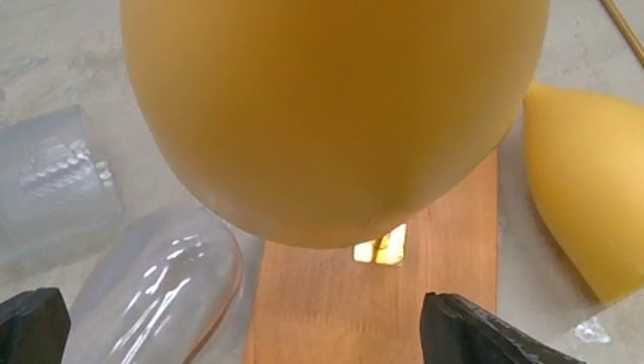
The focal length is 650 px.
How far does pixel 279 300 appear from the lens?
0.33 meters

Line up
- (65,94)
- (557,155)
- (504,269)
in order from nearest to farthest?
1. (557,155)
2. (504,269)
3. (65,94)

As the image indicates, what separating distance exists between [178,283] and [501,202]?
0.19 m

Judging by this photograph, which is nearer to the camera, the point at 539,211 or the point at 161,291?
the point at 161,291

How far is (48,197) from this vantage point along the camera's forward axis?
370 millimetres

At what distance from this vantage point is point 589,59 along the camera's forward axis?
425 millimetres

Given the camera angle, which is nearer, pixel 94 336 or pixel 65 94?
pixel 94 336

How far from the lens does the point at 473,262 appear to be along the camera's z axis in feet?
1.12

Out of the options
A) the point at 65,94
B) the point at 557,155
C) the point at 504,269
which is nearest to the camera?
the point at 557,155

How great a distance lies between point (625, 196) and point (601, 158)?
0.02 meters

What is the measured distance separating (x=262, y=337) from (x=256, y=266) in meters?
0.04

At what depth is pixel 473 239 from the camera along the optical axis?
0.35m

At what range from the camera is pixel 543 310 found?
1.149 feet

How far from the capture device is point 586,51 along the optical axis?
427mm

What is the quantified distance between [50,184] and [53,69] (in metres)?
0.09

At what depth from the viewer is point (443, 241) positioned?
1.143 feet

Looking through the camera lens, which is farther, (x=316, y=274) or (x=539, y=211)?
(x=539, y=211)

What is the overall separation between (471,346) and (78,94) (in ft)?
1.18

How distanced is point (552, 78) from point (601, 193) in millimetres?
127

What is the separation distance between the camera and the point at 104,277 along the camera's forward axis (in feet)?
1.15

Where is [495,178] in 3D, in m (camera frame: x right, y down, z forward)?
(0.094, -0.002, 0.364)

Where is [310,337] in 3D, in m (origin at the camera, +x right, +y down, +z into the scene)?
(-0.006, 0.078, 0.324)

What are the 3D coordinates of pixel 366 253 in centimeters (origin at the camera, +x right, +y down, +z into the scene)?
(2.3, 3.8, 34.4)
